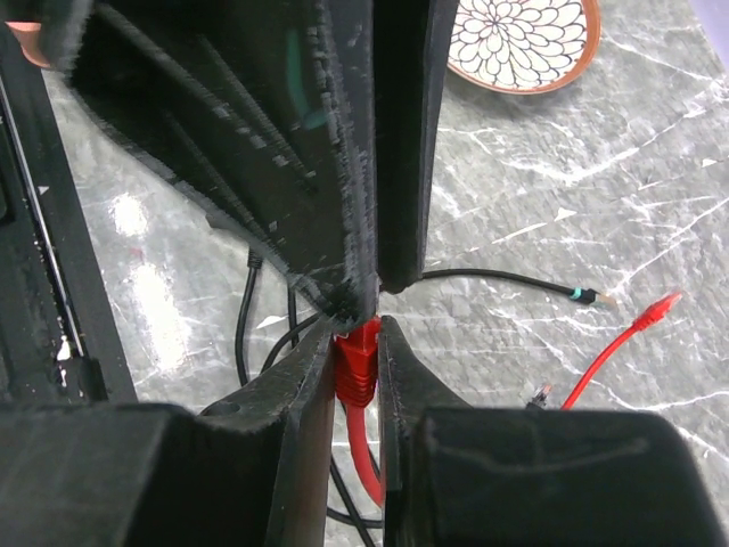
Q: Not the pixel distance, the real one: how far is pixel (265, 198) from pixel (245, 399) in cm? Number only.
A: 4.3
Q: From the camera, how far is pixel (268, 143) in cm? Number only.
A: 9.0
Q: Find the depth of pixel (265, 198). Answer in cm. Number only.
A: 9.8
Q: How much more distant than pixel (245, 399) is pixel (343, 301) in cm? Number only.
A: 2.3
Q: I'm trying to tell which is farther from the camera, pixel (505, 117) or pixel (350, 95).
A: pixel (505, 117)
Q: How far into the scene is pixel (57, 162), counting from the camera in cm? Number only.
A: 37.5
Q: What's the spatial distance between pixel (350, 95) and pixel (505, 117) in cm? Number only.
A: 42.2
